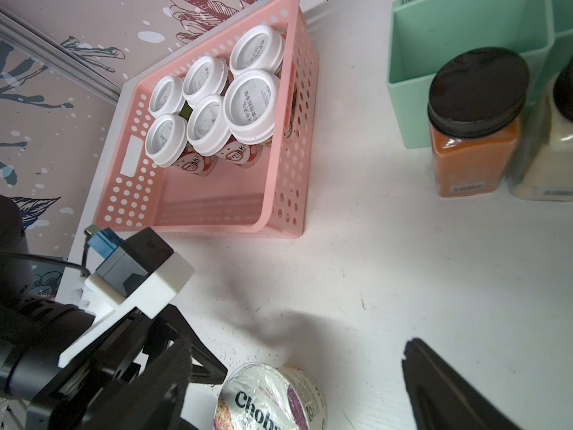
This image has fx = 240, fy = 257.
larger camera distance the point at 520,203 or the point at 62,186: point at 62,186
larger camera distance the point at 446,377 or the point at 375,309: point at 375,309
larger camera distance the point at 375,288 or the point at 47,168: point at 47,168
the point at 22,159 depth (cm): 59.2
range the point at 446,377 to the point at 520,203 (cm): 18.3
dist the point at 47,168 to the point at 375,288 (cm): 81.1
